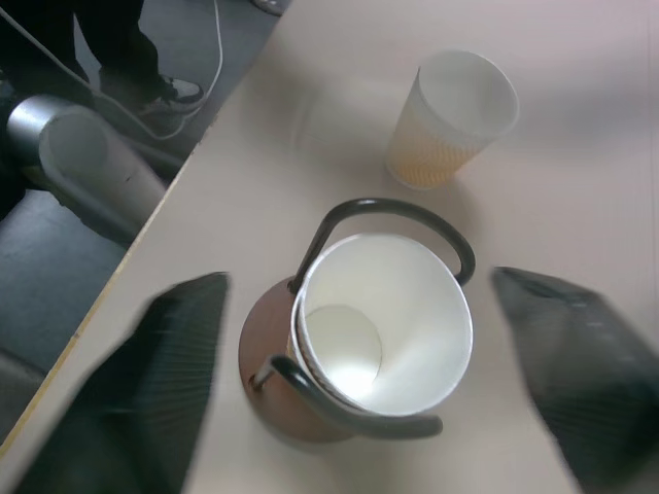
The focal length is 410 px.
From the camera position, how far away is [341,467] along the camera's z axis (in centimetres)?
23.5

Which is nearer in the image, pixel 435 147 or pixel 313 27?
pixel 435 147

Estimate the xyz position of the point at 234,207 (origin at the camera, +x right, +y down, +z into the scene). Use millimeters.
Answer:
(-63, -28, 284)

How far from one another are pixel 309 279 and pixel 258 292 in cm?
11.2

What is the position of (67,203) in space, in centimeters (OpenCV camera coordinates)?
(-24.9, -4.3, 39.0)

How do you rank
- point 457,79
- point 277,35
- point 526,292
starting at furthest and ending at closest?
1. point 277,35
2. point 457,79
3. point 526,292

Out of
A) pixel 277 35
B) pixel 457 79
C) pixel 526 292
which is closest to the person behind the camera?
pixel 526 292

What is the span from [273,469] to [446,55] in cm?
27.5

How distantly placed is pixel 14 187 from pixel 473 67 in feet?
1.316

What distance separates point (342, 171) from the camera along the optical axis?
31.5 cm

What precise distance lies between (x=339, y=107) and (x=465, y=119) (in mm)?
117

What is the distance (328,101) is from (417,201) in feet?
0.365

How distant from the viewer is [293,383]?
0.147m

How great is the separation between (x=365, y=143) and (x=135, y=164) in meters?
0.249

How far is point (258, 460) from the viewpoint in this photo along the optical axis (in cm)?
22.7

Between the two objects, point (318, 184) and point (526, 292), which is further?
point (318, 184)

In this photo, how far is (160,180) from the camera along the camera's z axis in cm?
45.9

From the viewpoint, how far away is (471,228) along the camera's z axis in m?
0.320

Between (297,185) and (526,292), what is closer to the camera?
(526,292)

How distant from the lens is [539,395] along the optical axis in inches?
3.19

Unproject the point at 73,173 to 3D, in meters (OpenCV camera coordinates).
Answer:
(-0.229, -0.068, 0.368)

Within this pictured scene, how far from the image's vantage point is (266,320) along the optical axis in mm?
252

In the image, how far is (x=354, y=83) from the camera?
35.1 centimetres
